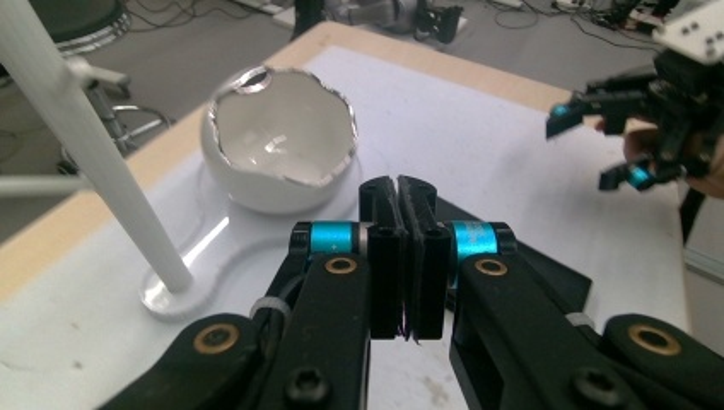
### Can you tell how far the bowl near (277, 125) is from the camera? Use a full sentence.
The z-distance from the camera to the bowl near (277, 125) is 35.5 cm.

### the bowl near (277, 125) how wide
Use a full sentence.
The estimated width of the bowl near (277, 125) is 12.8 cm.

